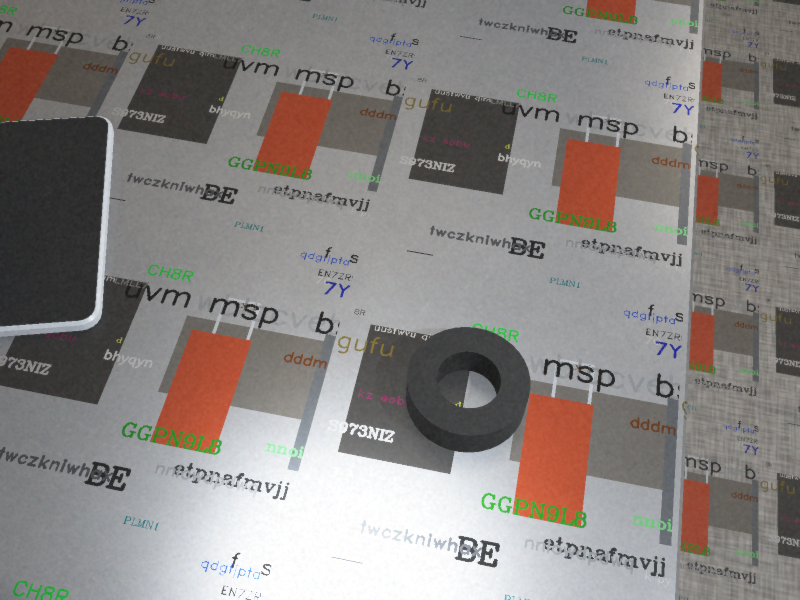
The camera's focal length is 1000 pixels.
Q1. camera to pixel (606, 135) distance pls
Roughly is fine.
A1. The depth of pixel (606, 135) is 0.61 metres.

Q2. Please tell me the depth of pixel (457, 371) as seen from the camera. Roughly is fine.
A2. The depth of pixel (457, 371) is 0.52 metres.

Q3. Compute the depth of pixel (577, 569) in camera coordinates. Roughly is fine.
A3. Pixel (577, 569) has a depth from the camera of 0.46 metres.

Q4. How far are pixel (96, 121) and pixel (77, 377) from each other? Roughly is fine.
A4. Measured point to point, pixel (96, 121) and pixel (77, 377) are 0.17 metres apart.

Q5. Distance of pixel (614, 485) from the lens? Roughly is fine.
A5. The camera's distance to pixel (614, 485) comes out to 0.49 metres.

